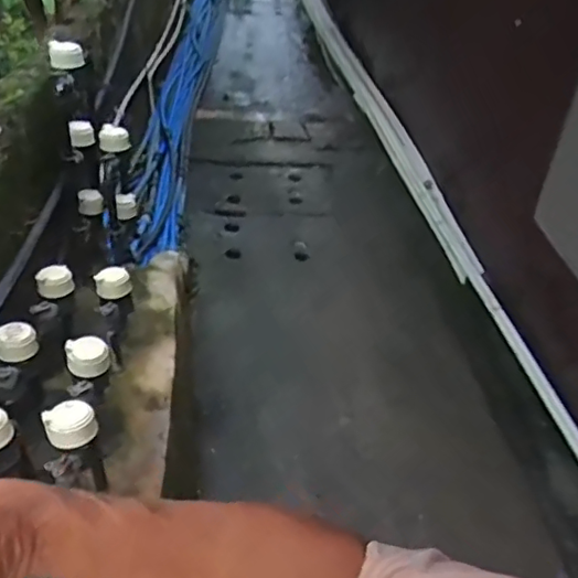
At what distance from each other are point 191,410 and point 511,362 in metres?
1.21

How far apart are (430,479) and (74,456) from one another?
102.1cm

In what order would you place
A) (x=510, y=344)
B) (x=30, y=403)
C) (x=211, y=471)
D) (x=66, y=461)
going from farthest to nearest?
(x=510, y=344)
(x=211, y=471)
(x=30, y=403)
(x=66, y=461)

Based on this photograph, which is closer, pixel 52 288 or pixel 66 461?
pixel 66 461

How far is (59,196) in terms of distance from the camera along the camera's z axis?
187.3cm

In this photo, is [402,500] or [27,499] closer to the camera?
[27,499]

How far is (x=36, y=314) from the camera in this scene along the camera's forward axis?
63.22 inches

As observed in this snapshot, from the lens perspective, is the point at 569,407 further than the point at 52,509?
Yes

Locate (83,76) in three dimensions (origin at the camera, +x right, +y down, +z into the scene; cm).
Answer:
(-74.5, -76.8, 228.5)

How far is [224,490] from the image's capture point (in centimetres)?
203.8

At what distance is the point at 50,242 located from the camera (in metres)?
1.89

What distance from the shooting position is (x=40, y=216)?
5.546 ft

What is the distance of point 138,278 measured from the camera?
2.18 meters

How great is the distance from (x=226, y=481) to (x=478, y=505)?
80.0cm

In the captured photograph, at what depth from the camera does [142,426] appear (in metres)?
1.60

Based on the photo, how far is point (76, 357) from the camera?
139.2cm

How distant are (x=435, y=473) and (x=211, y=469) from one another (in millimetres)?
729

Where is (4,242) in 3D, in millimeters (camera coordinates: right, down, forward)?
(-700, -115, 1543)

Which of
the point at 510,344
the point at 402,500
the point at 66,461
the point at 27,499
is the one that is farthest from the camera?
the point at 510,344

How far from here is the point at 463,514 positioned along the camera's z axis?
1733 mm

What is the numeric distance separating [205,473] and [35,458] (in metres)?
0.73

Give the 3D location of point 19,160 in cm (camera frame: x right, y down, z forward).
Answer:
(-71.3, -33.9, 166.1)

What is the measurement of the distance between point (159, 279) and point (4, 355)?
0.84m
